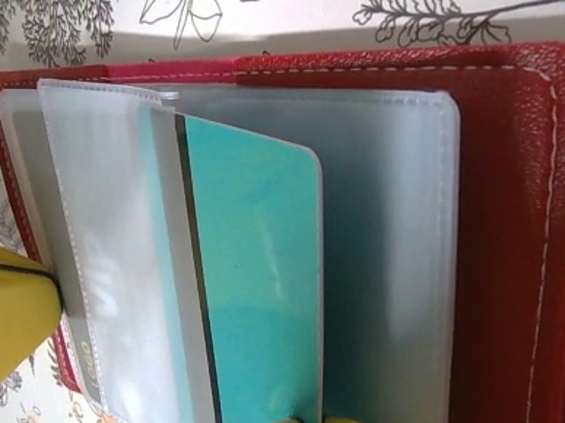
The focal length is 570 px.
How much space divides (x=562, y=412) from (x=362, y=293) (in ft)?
0.11

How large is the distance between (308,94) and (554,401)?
58 mm

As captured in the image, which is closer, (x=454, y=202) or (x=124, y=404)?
(x=454, y=202)

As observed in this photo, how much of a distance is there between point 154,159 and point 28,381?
0.562 ft

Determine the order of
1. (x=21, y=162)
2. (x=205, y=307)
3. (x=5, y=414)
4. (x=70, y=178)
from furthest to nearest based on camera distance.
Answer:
(x=5, y=414) > (x=21, y=162) > (x=70, y=178) > (x=205, y=307)

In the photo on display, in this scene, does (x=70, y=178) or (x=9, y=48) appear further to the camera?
(x=9, y=48)

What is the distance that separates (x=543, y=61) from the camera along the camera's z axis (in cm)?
6.9

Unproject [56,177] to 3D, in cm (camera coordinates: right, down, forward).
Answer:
(-5.7, -0.9, 14.6)

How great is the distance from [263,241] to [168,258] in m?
0.03

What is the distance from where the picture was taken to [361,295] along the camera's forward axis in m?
0.09

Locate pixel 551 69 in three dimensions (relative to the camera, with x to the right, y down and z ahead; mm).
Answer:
(33, -17, 69)

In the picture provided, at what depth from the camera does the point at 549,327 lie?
0.248 feet

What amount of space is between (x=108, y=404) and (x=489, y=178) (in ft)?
0.44

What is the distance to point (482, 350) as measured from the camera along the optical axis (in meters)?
0.08

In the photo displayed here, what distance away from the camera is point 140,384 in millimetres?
146

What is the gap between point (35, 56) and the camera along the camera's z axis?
16.3 centimetres

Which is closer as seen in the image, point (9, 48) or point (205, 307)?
point (205, 307)

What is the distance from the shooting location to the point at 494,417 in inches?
3.33

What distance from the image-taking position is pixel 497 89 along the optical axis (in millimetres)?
74

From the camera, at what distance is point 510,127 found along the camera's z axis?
0.241 feet

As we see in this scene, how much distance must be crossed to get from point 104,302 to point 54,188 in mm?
32

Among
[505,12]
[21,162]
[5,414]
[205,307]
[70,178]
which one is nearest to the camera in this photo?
[505,12]

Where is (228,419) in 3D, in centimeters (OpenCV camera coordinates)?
(-1.1, 4.2, 11.5)
